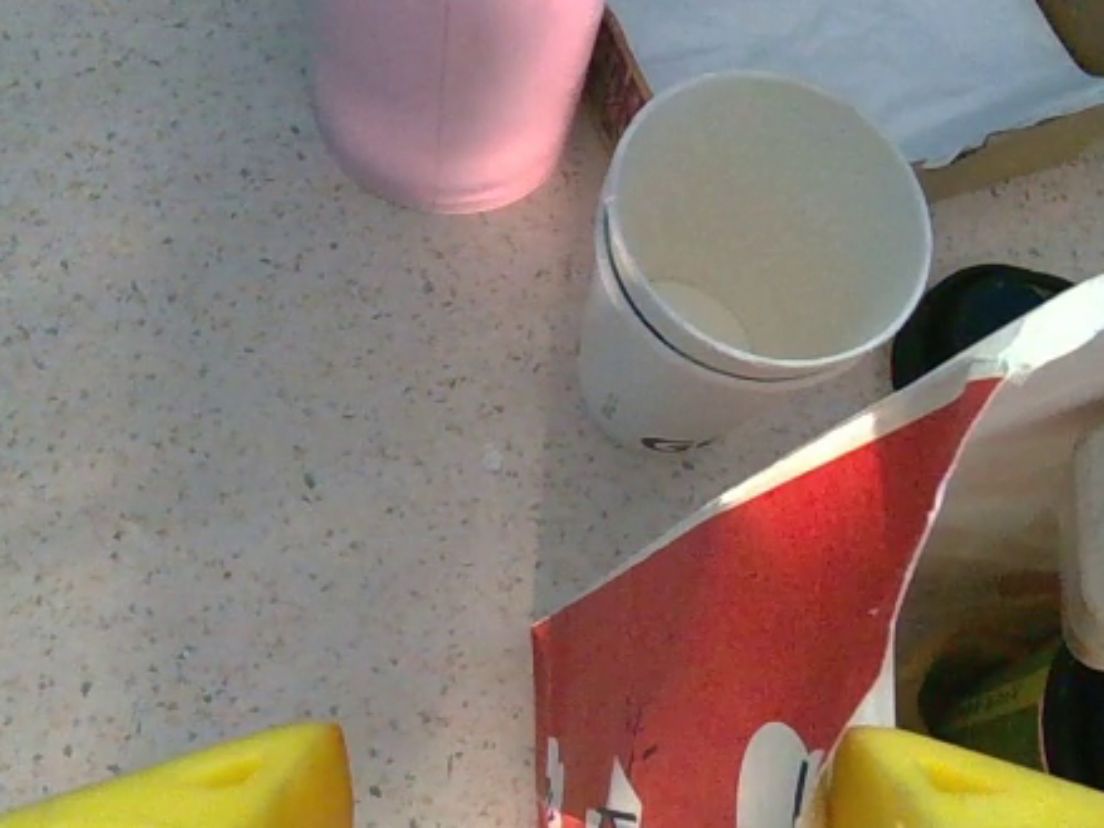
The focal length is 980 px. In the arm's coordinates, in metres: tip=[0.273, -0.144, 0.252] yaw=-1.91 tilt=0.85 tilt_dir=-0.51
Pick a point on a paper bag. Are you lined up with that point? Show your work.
Paper bag: pixel (725, 723)
Going straight down, the gripper lands at: (448, 783)
Offset right in the image ≈ 0.022 m
Offset up in the image ≈ 0.007 m
Image right, in the arm's axes = (cos(yaw), sin(yaw)) = (cos(-1.91), sin(-1.91)) = (-0.333, -0.943)
Image up, in the arm's axes = (-sin(yaw), cos(yaw)) = (0.943, -0.333)
Move = offset right · image right + offset up · image up = 0.022 · (-0.333, -0.943) + 0.007 · (0.943, -0.333) = (-0.001, -0.023) m
Target = tip + move = (0.273, -0.144) + (-0.001, -0.023) = (0.272, -0.167) m
Distance to move = √((-0.001)² + (-0.023)²) = 0.023 m
Lined up (within 0.02 m)? 0.023 ≥ 0.02, so no
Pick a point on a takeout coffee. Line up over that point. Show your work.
Takeout coffee: pixel (763, 257)
Going straight down, the gripper lands at: (448, 783)
Offset right in the image ≈ 0.091 m
Offset up in the image ≈ 0.163 m
Image right, in the arm's axes = (cos(yaw), sin(yaw)) = (cos(-1.91), sin(-1.91)) = (-0.333, -0.943)
Image up, in the arm's axes = (-sin(yaw), cos(yaw)) = (0.943, -0.333)
Move = offset right · image right + offset up · image up = 0.091 · (-0.333, -0.943) + 0.163 · (0.943, -0.333) = (0.123, -0.140) m
Target = tip + move = (0.273, -0.144) + (0.123, -0.140) = (0.396, -0.284) m
Distance to move = √(0.123² + (-0.140)²) = 0.186 m
Lined up before moving (within 0.02 m)? 0.186 ≥ 0.02, so no
